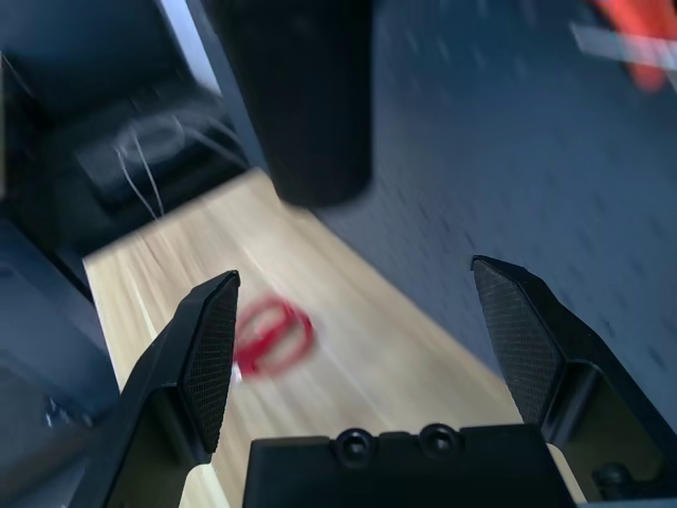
When you look at this photo, can you tell me which of the two, the surface at [438, 343] or the surface at [443, 449], is positioned farther away from the camera that took it? Use a full sentence. Answer: Comparing how far the surface at [438, 343] and the surface at [443, 449] are from the camera, the farther is the surface at [438, 343].
Which is further off, the surface at [654, 142] or the surface at [611, 320]? Use a full sentence. Answer: Between the surface at [654, 142] and the surface at [611, 320], the more distant from the lens is the surface at [611, 320].
How far away does the surface at [609, 44] sit from the point where this was shot? Use a full sentence. Answer: In this image, the depth of the surface at [609, 44] is roughly 6.5 inches.
Depth of the surface at [287, 389] from the viewer? Use a full sentence. Answer: The surface at [287, 389] sits 16.2 inches from the camera.
